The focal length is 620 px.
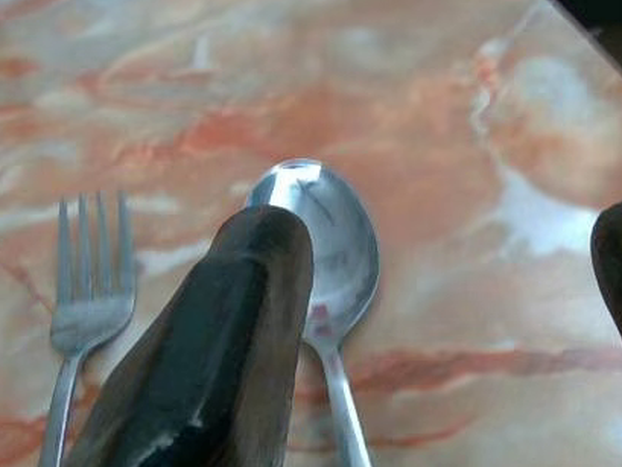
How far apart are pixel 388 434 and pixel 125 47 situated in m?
0.24

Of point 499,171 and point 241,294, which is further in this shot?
point 499,171

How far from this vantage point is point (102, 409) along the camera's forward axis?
0.06 m

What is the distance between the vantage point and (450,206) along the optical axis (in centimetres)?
19.2

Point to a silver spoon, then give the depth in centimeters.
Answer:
(327, 300), 16.4 centimeters

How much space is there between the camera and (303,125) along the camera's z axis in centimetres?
23.5

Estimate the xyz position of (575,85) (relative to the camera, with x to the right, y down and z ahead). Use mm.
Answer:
(102, -57, 229)

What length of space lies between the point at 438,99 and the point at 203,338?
19.2 cm

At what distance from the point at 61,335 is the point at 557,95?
0.19 meters

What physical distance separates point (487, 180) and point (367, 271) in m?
0.06

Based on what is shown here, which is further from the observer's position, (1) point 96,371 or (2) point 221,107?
(2) point 221,107

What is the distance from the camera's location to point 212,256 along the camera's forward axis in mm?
81

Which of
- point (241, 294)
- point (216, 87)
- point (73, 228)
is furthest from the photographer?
point (216, 87)

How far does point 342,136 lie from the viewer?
227 millimetres

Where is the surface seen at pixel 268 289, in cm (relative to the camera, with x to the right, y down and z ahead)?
(-0.5, 0.7, 7.3)

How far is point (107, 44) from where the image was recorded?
308mm

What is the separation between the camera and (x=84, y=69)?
293 millimetres

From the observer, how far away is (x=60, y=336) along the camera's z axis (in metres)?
0.18
